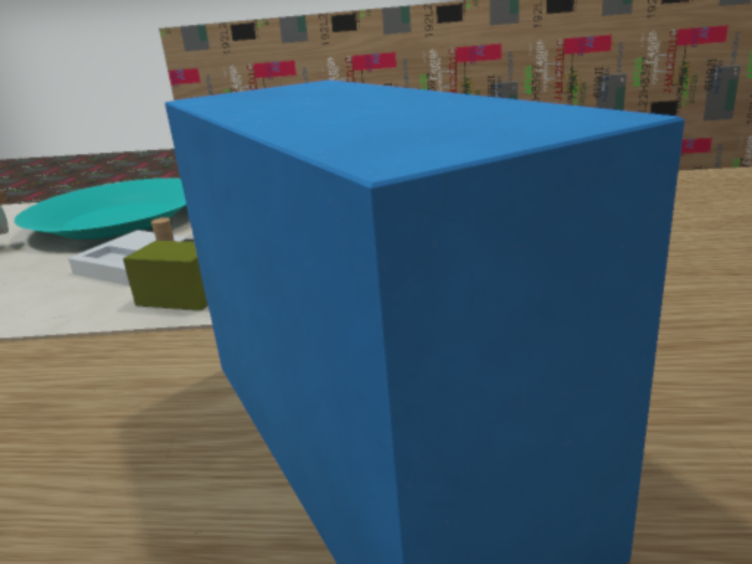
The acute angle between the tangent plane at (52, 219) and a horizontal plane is 25 deg.
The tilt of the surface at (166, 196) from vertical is 66 deg.
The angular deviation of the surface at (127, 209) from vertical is 88 deg.
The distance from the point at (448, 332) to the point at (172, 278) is 32.7 cm.
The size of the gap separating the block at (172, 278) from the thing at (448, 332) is 8.3 cm.
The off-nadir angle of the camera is 66 deg.
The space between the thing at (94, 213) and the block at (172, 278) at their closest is 12.9 cm.
